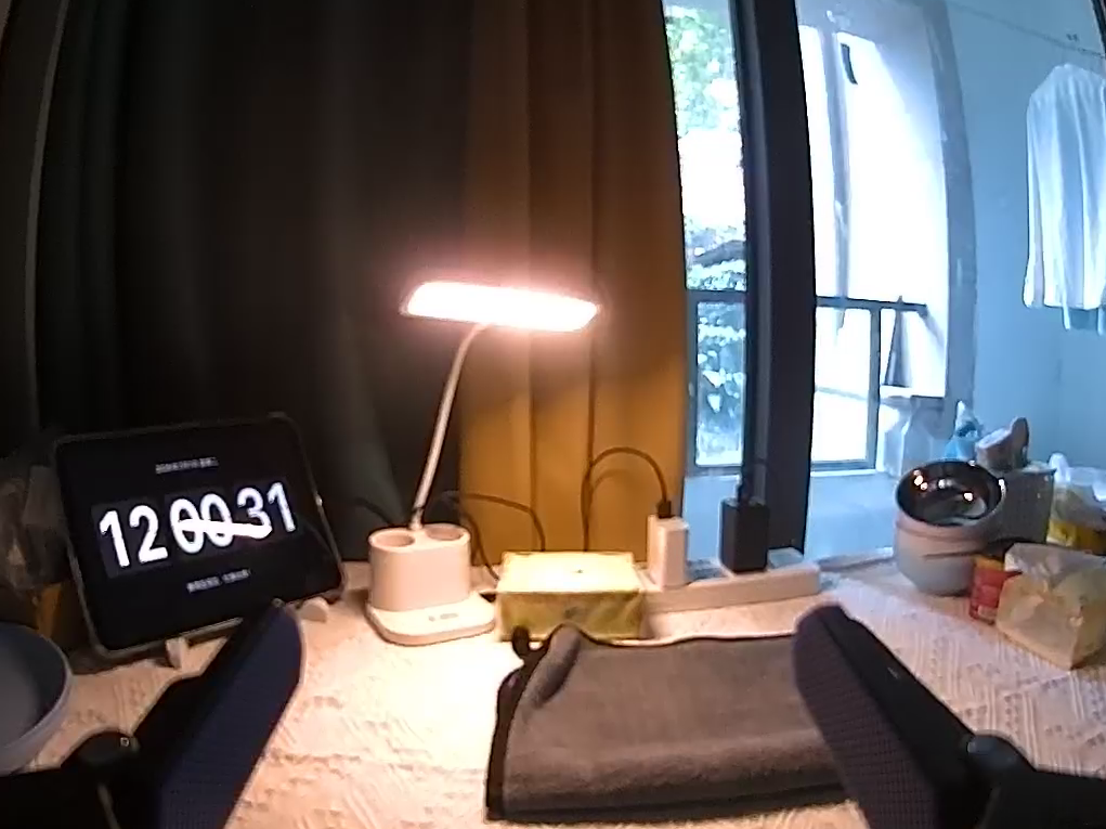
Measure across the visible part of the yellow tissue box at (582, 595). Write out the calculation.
Physical size ~ 12.2 cm
Edges: (496, 594), (646, 596)
Size in pixels = sqrt((646 - 496)**2 + (596 - 594)**2) = 150 px
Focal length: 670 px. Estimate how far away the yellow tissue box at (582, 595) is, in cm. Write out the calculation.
Depth = focal length * physical size / size in pixels = 670 * 12.2 / 150 = 54.5 cm
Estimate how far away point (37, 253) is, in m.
0.51
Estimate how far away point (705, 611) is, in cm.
58.8
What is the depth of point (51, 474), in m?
0.43
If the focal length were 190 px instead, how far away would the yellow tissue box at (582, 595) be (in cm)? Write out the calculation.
Depth = focal length * physical size / size in pixels = 190 * 12.2 / 150 = 15.5 cm
